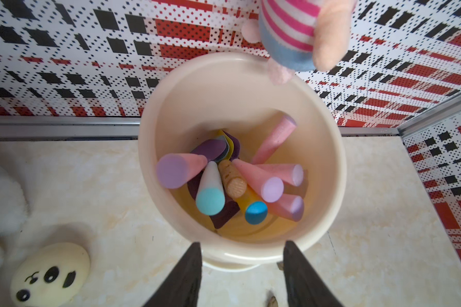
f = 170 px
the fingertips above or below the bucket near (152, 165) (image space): below
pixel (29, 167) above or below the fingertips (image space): above
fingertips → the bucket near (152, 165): 3.7 inches
